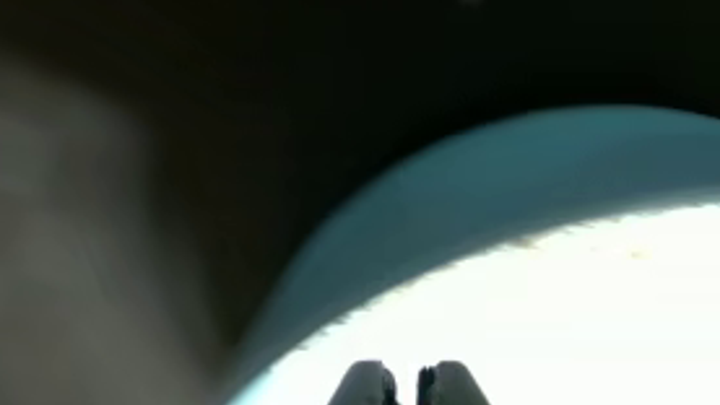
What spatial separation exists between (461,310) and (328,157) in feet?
0.10

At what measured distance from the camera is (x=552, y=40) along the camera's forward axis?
0.367 ft

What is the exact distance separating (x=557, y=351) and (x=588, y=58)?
48mm

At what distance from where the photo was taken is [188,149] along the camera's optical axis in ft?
0.40

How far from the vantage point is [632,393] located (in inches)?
5.40

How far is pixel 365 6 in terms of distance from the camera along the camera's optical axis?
0.11m

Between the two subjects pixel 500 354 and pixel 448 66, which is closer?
pixel 448 66

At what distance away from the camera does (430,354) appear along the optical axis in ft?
0.44

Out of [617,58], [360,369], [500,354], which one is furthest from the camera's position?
[500,354]

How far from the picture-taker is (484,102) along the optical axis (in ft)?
0.38

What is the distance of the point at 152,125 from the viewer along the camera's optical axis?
0.390 ft

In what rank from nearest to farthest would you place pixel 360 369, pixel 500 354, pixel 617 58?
pixel 360 369
pixel 617 58
pixel 500 354

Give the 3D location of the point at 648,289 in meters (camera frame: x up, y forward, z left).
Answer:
(-0.013, 0.127, -0.044)

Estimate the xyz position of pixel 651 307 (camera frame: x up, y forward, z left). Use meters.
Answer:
(-0.016, 0.129, -0.045)

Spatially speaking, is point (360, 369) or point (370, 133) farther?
point (370, 133)

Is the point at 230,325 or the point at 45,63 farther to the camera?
the point at 230,325

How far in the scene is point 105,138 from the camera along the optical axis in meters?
0.12

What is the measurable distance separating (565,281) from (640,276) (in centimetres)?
1.1

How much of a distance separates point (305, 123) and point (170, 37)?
0.02m

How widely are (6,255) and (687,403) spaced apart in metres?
0.11

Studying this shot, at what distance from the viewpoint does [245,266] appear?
131 mm

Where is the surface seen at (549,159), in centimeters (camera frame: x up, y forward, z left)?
(0.6, 10.9, -2.5)
